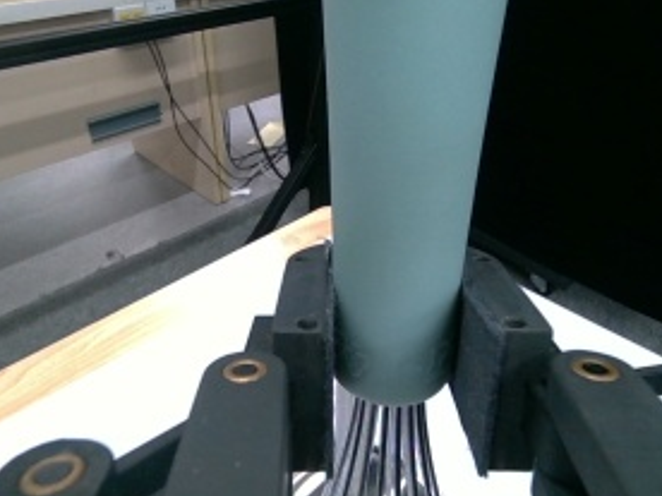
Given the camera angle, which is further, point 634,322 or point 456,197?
point 634,322

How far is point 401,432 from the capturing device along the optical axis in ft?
0.325

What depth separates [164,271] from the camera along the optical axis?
145.8cm

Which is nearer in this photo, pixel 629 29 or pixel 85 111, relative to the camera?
pixel 629 29

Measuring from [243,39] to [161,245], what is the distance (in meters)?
0.643

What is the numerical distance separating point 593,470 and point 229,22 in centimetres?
121.2

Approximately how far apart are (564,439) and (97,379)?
17.85 inches

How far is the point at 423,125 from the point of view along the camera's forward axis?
2.82 inches

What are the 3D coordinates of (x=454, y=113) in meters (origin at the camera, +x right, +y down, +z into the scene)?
(0.017, -0.019, 0.072)

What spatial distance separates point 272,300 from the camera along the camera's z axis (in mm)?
528

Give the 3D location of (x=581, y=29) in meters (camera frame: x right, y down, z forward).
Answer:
(0.424, -0.369, 0.880)

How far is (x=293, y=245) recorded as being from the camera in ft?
1.985

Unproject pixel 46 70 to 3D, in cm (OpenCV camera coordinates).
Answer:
(-65.4, -40.9, 120.4)

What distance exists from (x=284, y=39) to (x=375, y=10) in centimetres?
135.1

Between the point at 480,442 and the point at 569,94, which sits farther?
the point at 569,94

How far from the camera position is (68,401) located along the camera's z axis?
42.6 centimetres

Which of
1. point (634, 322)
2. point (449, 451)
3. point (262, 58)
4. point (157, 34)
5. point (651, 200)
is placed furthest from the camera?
point (262, 58)

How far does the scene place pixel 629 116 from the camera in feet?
2.920

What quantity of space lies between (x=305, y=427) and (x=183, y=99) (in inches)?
59.78

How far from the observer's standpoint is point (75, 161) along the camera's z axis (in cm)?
194.7

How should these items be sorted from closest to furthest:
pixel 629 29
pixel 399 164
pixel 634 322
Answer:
pixel 399 164, pixel 629 29, pixel 634 322

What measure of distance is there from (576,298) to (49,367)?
120.0cm

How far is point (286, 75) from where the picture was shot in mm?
1376
